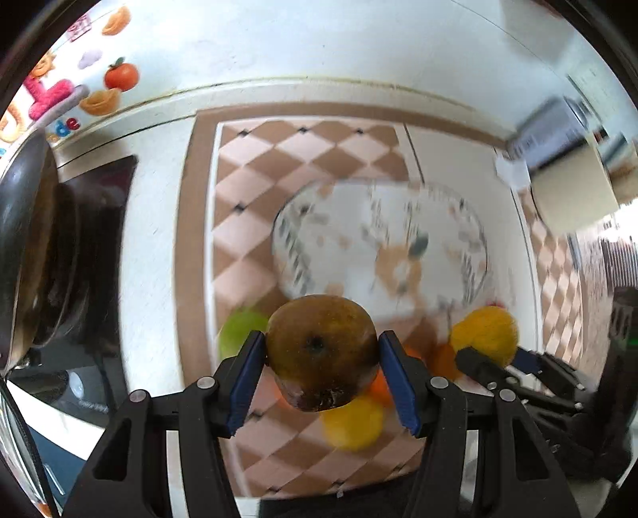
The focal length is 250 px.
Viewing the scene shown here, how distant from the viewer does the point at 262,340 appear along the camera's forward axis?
113 mm

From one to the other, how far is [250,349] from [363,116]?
374 millimetres

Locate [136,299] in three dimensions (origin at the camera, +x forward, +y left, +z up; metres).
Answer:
(0.237, 0.228, -0.035)

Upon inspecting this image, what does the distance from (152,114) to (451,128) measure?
522 millimetres

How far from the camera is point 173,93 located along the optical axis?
0.24 m

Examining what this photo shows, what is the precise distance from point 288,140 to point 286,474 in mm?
440

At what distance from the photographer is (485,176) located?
347 mm

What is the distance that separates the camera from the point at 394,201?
29.1cm

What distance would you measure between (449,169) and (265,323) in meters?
0.36

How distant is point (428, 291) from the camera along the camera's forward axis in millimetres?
275

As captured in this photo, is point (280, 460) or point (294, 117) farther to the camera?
point (294, 117)

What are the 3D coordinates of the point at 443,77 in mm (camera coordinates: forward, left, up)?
(262, -196, 310)

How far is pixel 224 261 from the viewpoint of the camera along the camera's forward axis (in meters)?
0.26

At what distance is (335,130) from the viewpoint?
316mm

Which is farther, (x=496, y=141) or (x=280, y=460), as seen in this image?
(x=496, y=141)

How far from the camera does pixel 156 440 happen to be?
0.164 ft

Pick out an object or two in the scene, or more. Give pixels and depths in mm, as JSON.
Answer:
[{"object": "brown apple", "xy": [321, 351], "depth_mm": 101}]

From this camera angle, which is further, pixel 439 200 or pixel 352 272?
pixel 439 200
